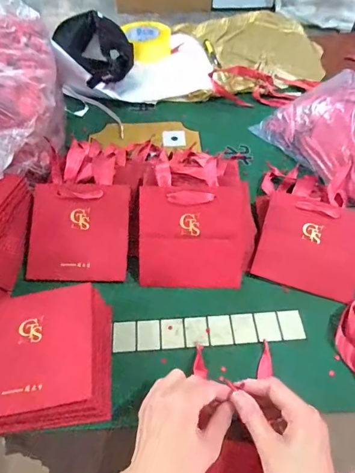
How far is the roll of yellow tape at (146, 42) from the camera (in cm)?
82.2
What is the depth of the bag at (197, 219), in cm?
49.2
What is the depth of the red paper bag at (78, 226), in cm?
50.1
